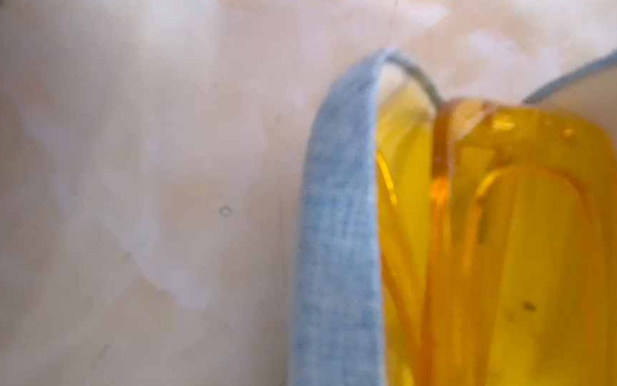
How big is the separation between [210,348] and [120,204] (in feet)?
0.104

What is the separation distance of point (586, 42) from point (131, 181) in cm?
13.5

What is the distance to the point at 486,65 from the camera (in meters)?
0.137

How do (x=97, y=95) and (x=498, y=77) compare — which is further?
(x=498, y=77)

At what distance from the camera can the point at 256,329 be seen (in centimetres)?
9.7

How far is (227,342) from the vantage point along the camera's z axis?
0.093 meters

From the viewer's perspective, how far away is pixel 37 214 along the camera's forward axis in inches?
3.09

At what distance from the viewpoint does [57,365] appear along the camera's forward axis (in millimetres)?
77

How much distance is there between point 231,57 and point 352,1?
0.033 metres

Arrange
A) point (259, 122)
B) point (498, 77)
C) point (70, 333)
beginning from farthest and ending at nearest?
point (498, 77)
point (259, 122)
point (70, 333)

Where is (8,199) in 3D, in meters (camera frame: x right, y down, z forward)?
(-0.051, 0.001, 0.076)

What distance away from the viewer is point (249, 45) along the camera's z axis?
0.103m

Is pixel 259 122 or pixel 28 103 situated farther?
pixel 259 122

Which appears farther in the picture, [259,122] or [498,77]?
[498,77]

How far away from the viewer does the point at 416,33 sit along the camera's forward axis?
0.126m

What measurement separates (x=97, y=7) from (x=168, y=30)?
0.013m

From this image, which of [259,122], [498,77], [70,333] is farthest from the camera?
[498,77]

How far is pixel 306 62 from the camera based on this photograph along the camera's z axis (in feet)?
0.360

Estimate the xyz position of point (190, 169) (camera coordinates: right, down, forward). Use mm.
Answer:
(-24, -4, 94)

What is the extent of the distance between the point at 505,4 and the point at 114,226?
0.114 m

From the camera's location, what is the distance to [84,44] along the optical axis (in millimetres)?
86

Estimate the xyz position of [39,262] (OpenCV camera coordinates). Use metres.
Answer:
(-0.047, 0.011, 0.078)
